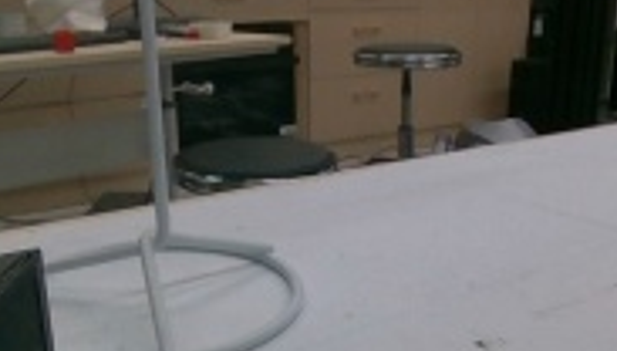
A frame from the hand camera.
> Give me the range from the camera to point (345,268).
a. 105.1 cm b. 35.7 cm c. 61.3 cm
b
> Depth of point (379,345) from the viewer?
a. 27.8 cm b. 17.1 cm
a
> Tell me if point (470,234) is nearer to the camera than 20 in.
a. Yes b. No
a
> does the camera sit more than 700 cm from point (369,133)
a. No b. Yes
a
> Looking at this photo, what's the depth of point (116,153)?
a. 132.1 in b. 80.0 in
b
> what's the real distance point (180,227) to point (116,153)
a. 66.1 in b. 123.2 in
a
